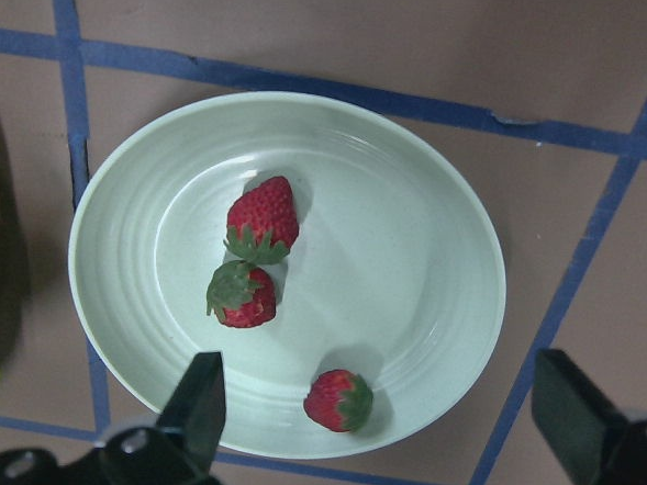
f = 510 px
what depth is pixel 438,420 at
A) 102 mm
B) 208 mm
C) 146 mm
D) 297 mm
D) 297 mm
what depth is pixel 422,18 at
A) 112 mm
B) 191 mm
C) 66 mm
B) 191 mm
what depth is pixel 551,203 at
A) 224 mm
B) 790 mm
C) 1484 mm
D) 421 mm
A) 224 mm
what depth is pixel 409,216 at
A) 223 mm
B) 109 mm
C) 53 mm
A) 223 mm
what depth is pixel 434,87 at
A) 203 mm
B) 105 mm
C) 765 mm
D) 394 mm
A) 203 mm
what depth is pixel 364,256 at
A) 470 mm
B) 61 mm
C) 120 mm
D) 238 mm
D) 238 mm
